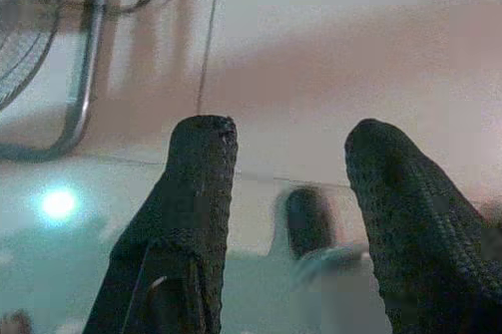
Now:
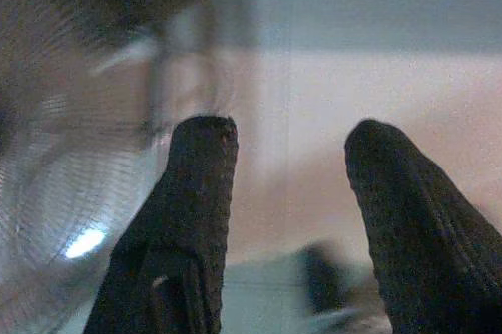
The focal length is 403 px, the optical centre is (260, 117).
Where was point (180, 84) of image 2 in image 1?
out of view
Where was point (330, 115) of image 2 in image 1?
[260, 17]
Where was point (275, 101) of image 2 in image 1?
[210, 0]
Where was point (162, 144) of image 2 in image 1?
[98, 28]
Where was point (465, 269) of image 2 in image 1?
on the gripper
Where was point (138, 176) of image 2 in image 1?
[72, 56]
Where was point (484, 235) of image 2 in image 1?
on the gripper
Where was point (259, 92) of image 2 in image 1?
out of view
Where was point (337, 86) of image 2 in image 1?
out of view
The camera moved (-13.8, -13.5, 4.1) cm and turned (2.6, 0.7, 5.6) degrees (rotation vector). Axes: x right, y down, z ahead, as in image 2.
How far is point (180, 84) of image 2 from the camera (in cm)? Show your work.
Match in image 1: out of view, so can't triangulate
Estimated depth ≈ 66.6 cm
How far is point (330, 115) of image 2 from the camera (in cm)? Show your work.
Match in image 1: (260, 17)
Lens distortion: small
Without the rotation = (260, 17) rotated by (-2.6, -0.7, -5.6) degrees = (246, 37)
Parallax in x = 246 - 330 = -84 px
Pixels from centre = 246 - 260 = -14 px
Depth = (focal length · move right - pixels from centre · move ahead) / parallax = (403 · (-13.8) - (-14) · 4.1) / (-84) = (-5561.4 - (-57.4)) / (-84) = -5504 / (-84) = 65.5 cm
